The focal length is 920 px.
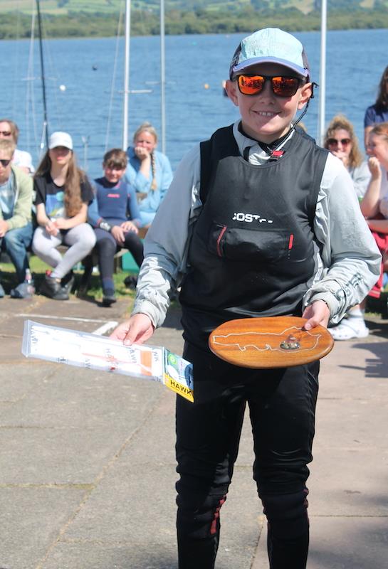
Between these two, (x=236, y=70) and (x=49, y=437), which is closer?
(x=236, y=70)

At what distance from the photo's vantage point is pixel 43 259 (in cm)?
901

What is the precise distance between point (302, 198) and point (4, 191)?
21.8ft

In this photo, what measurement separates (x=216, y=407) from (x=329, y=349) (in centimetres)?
44

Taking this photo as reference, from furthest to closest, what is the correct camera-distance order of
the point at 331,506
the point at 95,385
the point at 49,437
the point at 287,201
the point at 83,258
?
1. the point at 83,258
2. the point at 95,385
3. the point at 49,437
4. the point at 331,506
5. the point at 287,201

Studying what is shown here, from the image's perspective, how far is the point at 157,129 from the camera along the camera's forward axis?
35875 mm

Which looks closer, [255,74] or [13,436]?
[255,74]

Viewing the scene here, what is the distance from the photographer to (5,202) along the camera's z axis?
9070 millimetres

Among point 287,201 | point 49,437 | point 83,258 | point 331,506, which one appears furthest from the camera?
point 83,258

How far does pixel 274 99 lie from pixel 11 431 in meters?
2.90

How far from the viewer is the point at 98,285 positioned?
9.38 meters

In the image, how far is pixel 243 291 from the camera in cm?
286

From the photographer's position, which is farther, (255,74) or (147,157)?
(147,157)

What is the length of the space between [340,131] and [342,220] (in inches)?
225

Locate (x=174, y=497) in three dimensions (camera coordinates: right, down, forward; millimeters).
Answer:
(-90, 958, 4113)

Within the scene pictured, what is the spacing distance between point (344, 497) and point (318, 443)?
2.40 feet

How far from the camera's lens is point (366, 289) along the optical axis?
2980 millimetres

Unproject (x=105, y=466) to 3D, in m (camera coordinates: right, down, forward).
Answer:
(-0.43, 0.89, 4.49)

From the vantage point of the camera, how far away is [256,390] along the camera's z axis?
286 centimetres

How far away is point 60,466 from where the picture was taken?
4.48 metres

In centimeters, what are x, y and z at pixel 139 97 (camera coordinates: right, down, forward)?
(-303, -1050, 5125)

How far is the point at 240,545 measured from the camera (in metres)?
3.64

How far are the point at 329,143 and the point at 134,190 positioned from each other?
2.35m
